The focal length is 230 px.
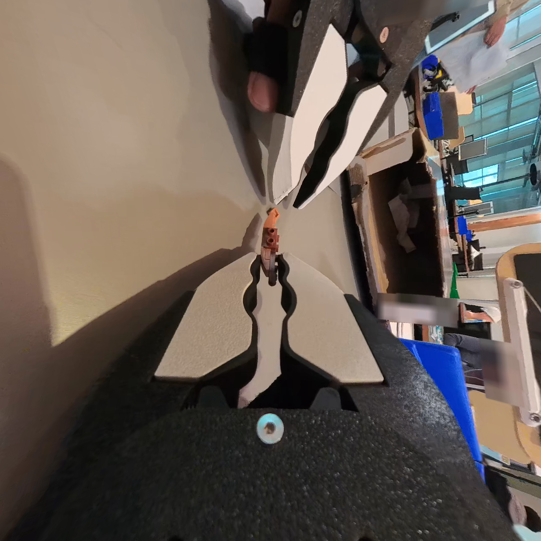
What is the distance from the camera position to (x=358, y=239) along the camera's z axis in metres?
0.311

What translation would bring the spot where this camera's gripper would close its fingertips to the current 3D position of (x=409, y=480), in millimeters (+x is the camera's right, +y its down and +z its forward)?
(27, 49, -101)

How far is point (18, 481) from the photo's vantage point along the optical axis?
0.075 m

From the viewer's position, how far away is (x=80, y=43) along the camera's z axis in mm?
97

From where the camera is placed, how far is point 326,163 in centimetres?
16.2

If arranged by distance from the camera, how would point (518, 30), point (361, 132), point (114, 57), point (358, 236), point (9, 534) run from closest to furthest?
point (9, 534) < point (114, 57) < point (361, 132) < point (358, 236) < point (518, 30)

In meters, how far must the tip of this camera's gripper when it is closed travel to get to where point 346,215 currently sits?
0.185

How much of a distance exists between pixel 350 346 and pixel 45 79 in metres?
0.151

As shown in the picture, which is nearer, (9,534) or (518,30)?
(9,534)

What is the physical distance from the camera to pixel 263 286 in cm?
16.8

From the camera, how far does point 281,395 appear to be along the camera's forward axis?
0.555ft

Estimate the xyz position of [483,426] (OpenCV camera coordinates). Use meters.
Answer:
(1.203, 0.884, 1.284)

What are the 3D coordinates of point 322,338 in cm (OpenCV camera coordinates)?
(1.7, 2.3, 7.6)

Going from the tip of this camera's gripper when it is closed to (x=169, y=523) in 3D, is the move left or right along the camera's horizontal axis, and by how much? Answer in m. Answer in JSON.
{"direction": "left", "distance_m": 0.016}

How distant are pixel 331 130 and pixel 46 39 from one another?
0.149 metres

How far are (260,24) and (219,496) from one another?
20.8 centimetres

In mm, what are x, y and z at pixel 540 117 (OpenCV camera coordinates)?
(5451, -3082, 4576)

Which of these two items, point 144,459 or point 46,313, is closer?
point 144,459

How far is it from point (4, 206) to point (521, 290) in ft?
1.854

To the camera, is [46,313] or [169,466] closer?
[169,466]

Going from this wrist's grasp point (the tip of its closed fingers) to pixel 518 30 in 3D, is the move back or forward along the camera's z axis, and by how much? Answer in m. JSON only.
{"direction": "forward", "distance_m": 4.278}

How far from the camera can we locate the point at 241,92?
167 mm

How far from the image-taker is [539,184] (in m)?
4.767

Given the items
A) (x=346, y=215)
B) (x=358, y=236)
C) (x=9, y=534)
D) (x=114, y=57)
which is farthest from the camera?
(x=358, y=236)

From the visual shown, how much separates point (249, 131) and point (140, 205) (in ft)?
0.342

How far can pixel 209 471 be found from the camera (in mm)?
43

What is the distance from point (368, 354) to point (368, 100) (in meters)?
0.159
